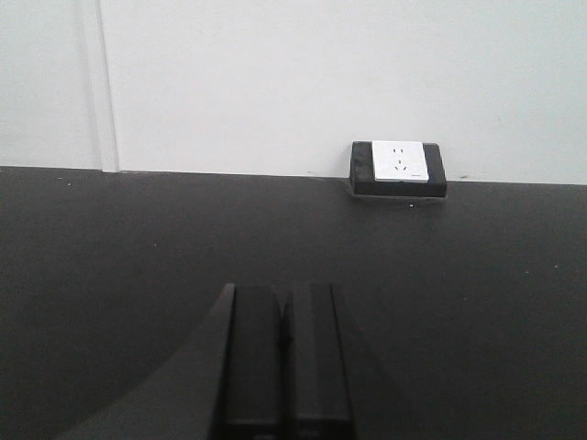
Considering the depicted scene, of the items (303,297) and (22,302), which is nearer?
(303,297)

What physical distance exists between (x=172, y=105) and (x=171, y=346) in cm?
49.7

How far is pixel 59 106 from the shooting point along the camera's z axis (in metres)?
0.79

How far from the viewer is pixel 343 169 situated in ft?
2.68

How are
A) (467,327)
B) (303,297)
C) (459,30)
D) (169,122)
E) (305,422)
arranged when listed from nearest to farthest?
1. (305,422)
2. (303,297)
3. (467,327)
4. (459,30)
5. (169,122)

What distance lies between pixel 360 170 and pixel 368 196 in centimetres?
4.9

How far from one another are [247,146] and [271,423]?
2.443 ft

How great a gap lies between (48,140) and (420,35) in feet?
2.16

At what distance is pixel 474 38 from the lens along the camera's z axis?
0.72 m

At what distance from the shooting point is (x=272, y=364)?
8.8 centimetres

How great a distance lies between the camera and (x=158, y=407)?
0.07 meters

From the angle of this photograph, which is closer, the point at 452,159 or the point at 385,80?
the point at 385,80

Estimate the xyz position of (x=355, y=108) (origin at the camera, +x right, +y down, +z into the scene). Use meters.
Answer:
(0.123, -0.156, 0.771)

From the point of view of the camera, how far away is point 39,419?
0.31m

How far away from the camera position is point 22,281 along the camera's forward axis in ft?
1.55

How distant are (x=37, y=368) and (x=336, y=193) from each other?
0.50 meters

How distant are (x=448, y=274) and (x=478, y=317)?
0.08m

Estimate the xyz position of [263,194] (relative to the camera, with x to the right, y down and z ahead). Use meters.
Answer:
(-0.031, -0.009, 0.734)

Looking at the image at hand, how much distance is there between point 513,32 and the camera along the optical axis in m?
0.71

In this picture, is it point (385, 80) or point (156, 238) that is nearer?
point (156, 238)

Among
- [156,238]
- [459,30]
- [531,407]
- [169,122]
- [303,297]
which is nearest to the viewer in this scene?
[303,297]

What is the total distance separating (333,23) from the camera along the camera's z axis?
72.0 cm

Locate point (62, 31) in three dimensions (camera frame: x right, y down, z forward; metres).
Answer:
(-0.354, -0.272, 0.736)
